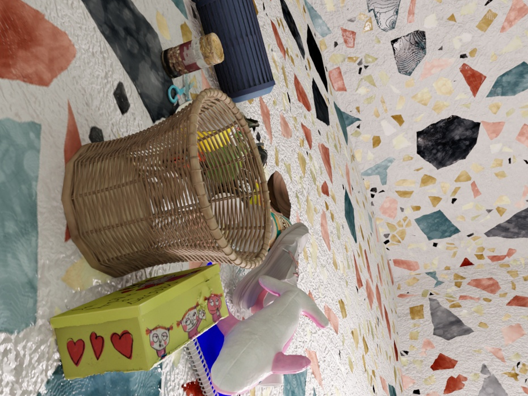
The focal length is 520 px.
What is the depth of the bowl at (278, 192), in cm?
124.1
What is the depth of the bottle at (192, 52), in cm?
97.3
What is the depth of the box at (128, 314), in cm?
64.5
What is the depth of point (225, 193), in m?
1.017
